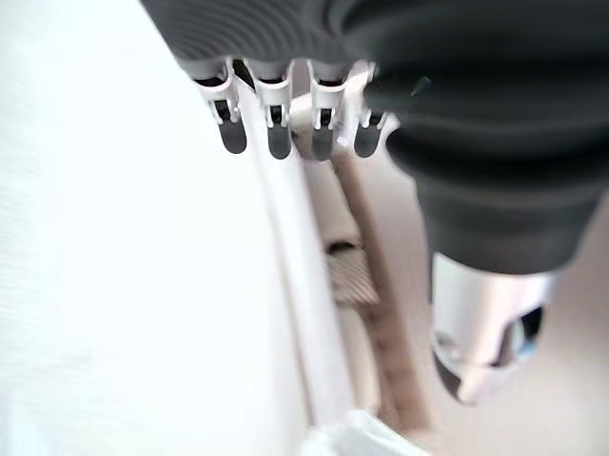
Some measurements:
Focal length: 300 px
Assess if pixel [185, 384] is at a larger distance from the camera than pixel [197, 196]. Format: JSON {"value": false}
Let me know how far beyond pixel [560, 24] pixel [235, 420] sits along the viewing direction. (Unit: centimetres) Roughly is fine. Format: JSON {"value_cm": 44}
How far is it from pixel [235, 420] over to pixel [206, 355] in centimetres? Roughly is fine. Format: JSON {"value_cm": 12}
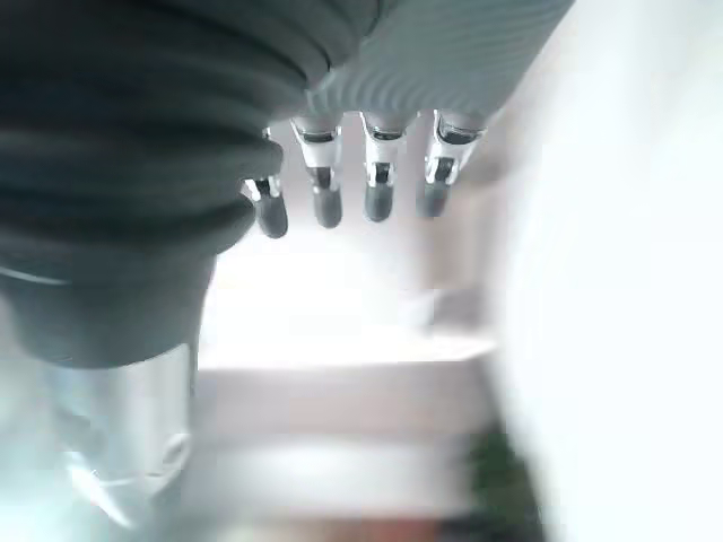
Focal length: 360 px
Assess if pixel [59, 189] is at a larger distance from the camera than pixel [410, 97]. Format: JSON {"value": false}
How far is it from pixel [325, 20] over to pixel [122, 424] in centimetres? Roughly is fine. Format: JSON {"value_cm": 8}
